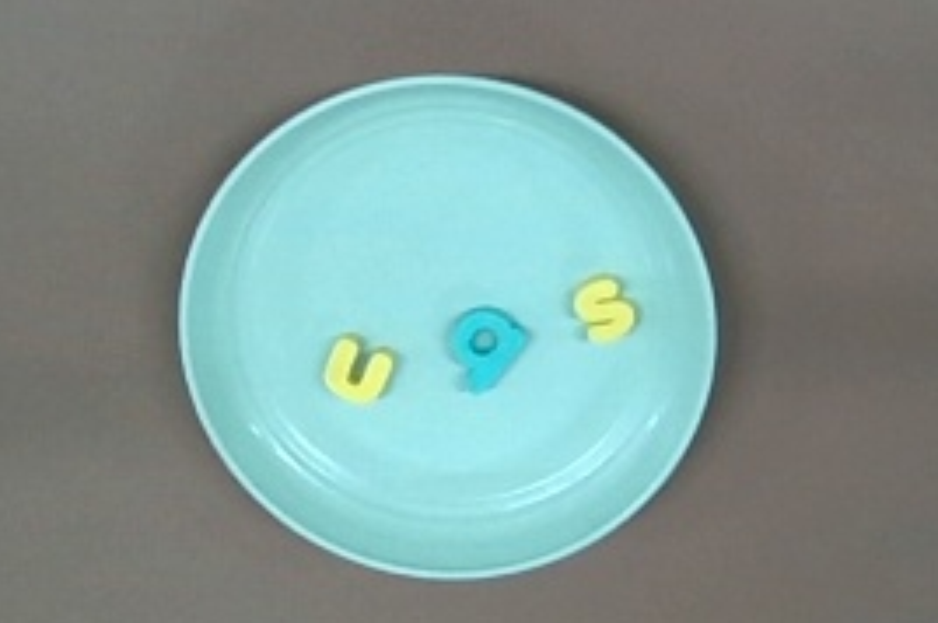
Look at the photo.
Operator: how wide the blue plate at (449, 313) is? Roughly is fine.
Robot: 8 in
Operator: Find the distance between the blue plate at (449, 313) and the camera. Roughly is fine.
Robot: 21 in
